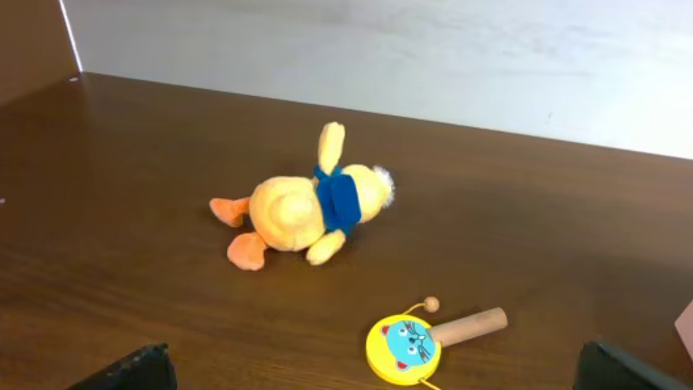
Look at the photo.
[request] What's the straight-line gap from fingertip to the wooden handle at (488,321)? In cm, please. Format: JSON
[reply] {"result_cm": 22.4}
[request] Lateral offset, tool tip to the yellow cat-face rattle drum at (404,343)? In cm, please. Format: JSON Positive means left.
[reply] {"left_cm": -1.8}
